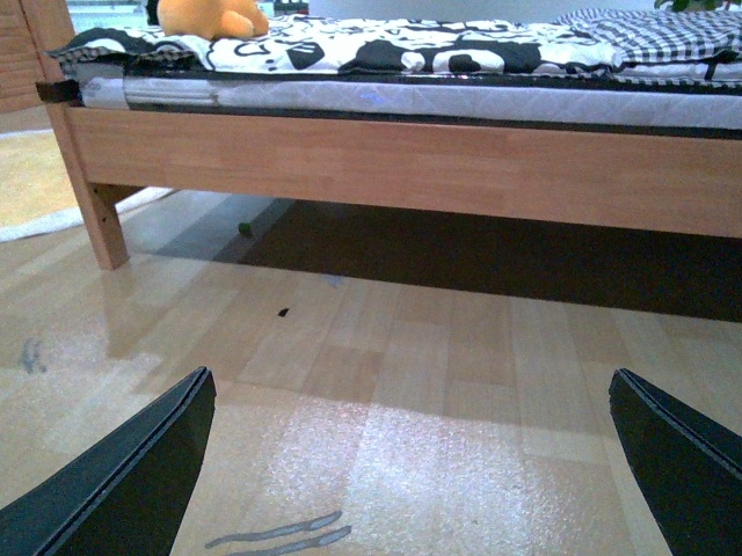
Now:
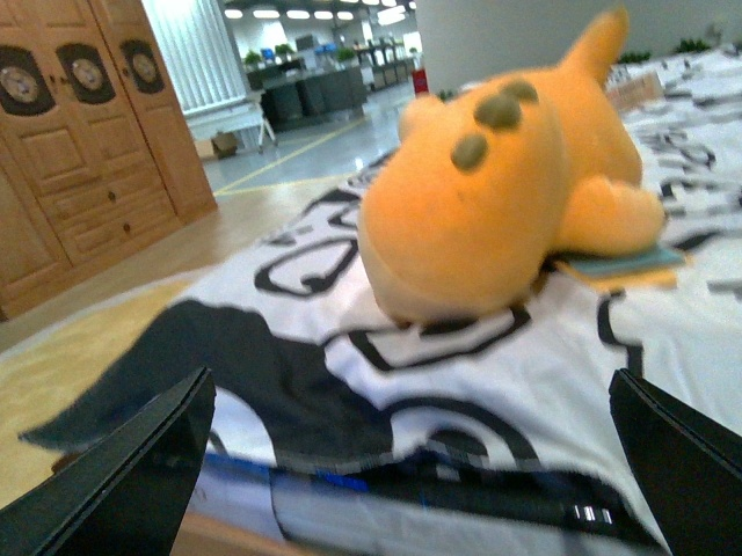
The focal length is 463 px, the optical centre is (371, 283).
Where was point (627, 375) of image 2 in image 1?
on the gripper
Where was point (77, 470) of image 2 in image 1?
on the gripper
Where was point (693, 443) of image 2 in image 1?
on the gripper
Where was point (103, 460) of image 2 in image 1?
on the gripper
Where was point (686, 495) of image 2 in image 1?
on the gripper
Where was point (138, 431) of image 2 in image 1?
on the gripper
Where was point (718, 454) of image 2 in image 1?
on the gripper
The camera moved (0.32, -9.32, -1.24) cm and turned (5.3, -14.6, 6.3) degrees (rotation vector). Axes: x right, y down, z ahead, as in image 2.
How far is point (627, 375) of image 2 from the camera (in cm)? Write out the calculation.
Match in image 1: it moves with the camera, so can't triangulate
Estimated depth ≈ 9.5 cm
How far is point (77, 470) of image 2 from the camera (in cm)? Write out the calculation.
Match in image 1: it moves with the camera, so can't triangulate
Estimated depth ≈ 6.9 cm
